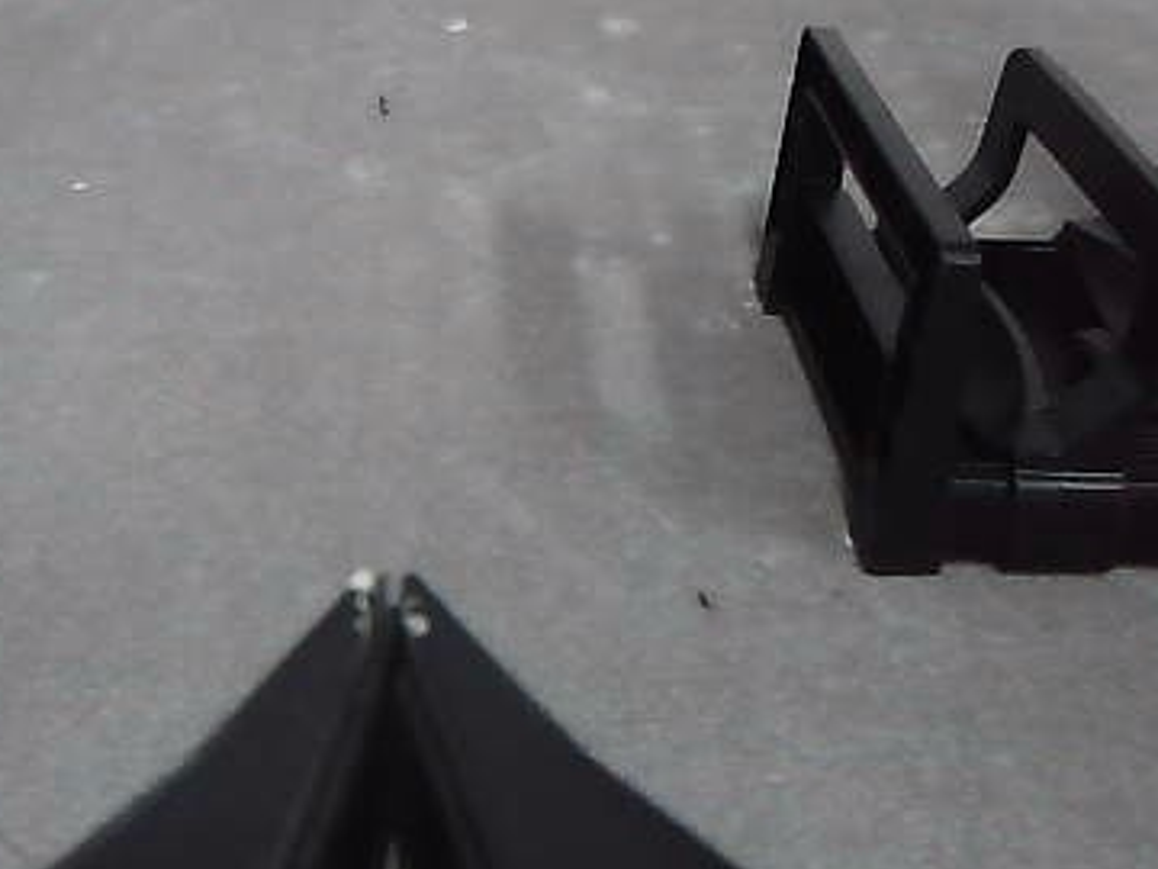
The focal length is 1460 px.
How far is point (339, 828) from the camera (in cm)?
9.8
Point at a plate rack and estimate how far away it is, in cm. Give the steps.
Position in the image: (1072, 329)
Endpoints: (1072, 78), (1072, 571)
Apparent span = 571 - 78 = 493 px
True span ≈ 11.4 cm
Distance = focal length · true span / apparent span = 1460 · 11.4 / 493 = 33.8 cm
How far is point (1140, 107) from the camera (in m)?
0.523
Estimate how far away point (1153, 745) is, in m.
0.273
